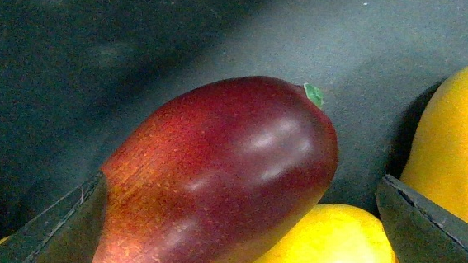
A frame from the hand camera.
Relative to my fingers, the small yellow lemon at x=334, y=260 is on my right.
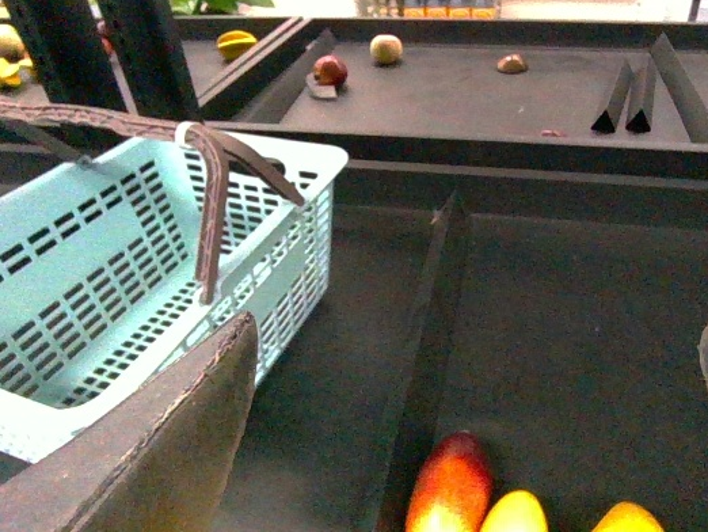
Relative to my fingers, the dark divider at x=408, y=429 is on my left.
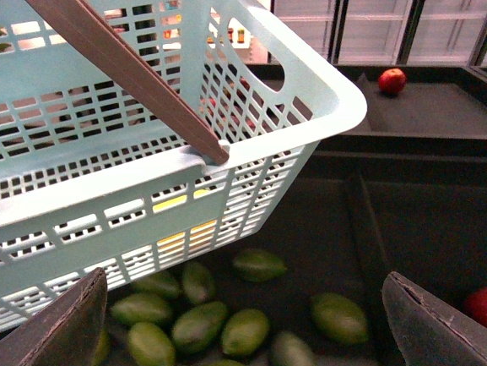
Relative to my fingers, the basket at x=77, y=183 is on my left.
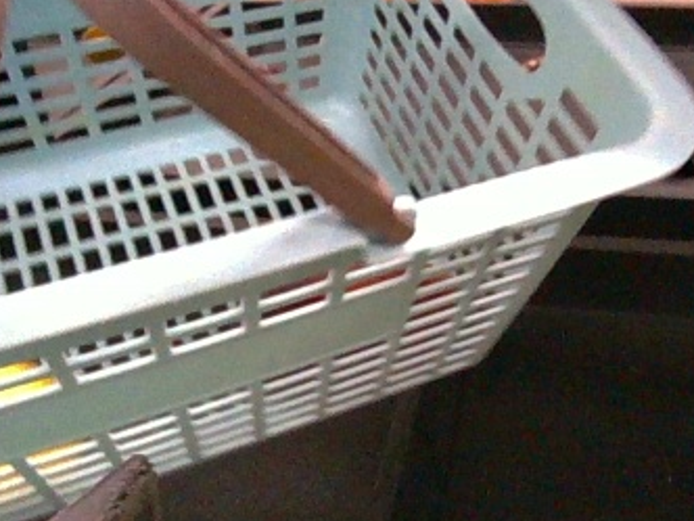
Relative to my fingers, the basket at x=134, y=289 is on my left.
